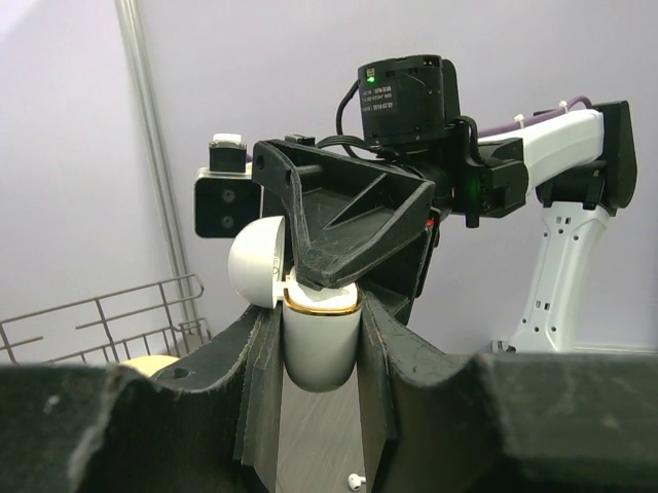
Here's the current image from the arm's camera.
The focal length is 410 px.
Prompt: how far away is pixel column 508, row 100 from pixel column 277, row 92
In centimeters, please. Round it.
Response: 43 centimeters.

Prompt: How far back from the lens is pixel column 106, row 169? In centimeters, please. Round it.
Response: 81 centimeters.

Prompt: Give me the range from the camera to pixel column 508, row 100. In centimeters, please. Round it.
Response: 68 centimeters.

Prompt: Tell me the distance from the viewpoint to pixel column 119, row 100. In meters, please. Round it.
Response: 0.84 meters.

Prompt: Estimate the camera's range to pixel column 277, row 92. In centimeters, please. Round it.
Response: 80 centimeters.

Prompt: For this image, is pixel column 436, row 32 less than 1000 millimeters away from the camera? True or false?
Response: True.

